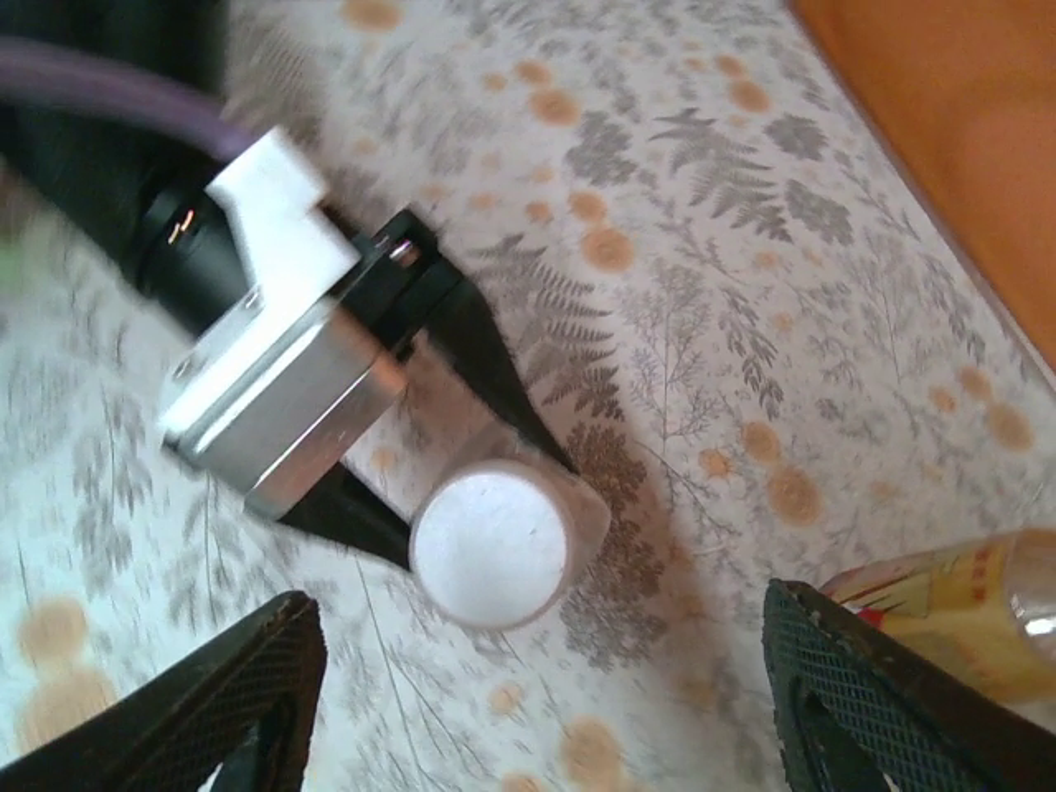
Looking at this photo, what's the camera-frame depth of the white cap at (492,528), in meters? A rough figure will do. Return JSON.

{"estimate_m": 0.15}

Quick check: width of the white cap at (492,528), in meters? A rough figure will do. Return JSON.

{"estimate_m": 0.04}

